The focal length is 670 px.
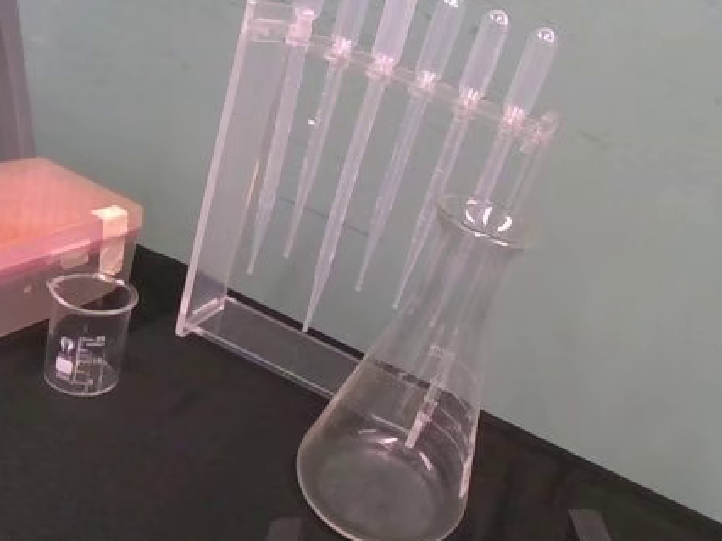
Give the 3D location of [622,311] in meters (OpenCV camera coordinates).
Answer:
(0.248, 0.039, 0.617)

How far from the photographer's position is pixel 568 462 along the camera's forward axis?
1.299ft

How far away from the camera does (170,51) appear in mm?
733

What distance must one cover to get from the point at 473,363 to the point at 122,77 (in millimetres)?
621

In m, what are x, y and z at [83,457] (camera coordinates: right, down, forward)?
(-0.121, 0.082, 0.295)

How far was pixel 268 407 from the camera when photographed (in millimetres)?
359

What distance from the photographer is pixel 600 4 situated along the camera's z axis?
1.824ft

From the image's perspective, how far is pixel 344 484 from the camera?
1.028 ft

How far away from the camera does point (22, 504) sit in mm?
264

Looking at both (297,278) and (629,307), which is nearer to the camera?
(629,307)

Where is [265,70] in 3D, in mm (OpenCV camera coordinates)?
(-49, -103, 352)

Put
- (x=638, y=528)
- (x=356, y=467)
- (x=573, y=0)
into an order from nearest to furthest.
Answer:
(x=356, y=467) < (x=638, y=528) < (x=573, y=0)

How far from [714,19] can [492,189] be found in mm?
334

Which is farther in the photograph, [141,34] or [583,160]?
[141,34]

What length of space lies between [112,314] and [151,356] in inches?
2.54

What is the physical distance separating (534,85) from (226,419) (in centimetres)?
22.3

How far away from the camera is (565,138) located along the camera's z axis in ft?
1.952

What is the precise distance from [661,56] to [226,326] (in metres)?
0.417

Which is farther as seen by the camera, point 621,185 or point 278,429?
point 621,185

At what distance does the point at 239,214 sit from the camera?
400mm

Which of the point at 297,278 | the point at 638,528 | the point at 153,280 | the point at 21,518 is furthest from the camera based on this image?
the point at 297,278

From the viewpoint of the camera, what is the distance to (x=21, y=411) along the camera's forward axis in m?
0.308
